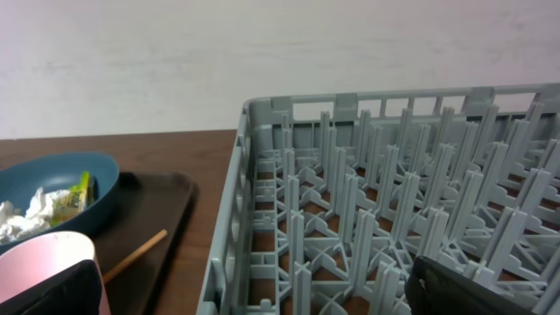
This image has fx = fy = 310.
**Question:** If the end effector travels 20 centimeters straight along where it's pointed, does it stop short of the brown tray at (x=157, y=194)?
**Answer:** Yes.

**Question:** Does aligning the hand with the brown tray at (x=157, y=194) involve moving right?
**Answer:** No.

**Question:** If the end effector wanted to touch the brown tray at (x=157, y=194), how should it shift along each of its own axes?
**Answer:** Left 12.9 centimeters; down 14.0 centimeters; forward 31.6 centimeters.

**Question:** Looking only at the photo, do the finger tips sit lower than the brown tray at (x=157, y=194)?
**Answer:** Yes.

